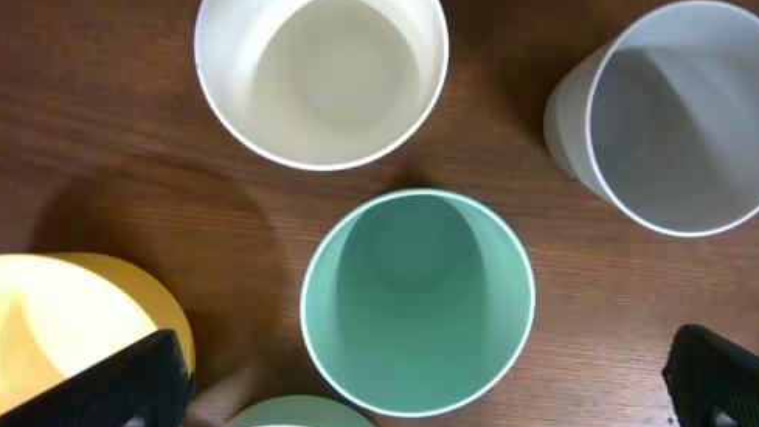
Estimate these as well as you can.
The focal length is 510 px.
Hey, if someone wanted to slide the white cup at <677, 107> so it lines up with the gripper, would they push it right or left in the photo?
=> left
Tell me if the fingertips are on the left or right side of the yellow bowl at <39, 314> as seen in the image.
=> right
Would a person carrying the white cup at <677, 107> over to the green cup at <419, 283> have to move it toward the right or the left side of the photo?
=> left
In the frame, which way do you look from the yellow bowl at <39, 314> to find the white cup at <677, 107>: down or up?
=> up
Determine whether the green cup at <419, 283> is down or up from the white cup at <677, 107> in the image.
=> down
